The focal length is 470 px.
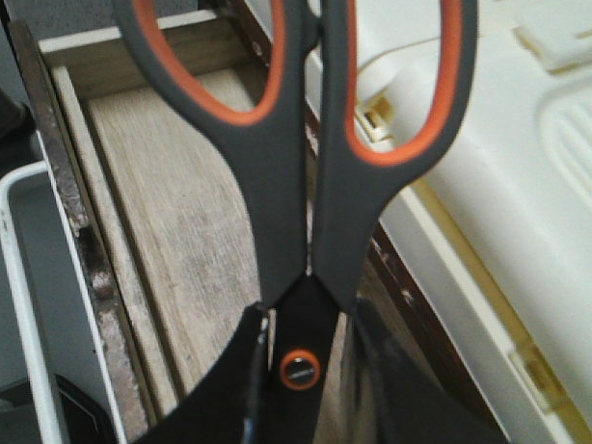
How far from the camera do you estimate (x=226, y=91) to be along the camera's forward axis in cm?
34.8

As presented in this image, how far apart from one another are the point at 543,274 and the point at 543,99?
0.072m

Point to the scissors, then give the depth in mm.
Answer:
[297, 163], 96 mm

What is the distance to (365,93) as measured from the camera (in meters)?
0.204

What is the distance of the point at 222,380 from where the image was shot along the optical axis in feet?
0.265

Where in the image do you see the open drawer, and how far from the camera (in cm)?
(173,222), 29.4 cm

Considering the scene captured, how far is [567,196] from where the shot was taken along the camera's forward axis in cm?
16.1

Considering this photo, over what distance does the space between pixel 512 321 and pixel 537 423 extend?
0.119 feet

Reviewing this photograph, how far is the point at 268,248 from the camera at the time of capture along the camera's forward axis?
0.101 m

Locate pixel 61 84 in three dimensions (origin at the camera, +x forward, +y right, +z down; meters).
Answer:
(0.282, -0.139, -0.082)

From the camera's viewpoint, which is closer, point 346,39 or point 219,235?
point 346,39

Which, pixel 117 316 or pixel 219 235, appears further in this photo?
pixel 219 235

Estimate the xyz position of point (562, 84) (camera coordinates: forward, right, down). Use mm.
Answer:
(187, 106, -55)

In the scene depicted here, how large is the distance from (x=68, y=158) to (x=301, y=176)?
18.1 centimetres

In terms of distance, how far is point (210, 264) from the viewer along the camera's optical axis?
285 mm

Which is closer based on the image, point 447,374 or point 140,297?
point 447,374

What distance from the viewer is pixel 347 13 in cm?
8.6

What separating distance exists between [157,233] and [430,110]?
0.228 m

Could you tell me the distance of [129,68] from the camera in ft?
1.042
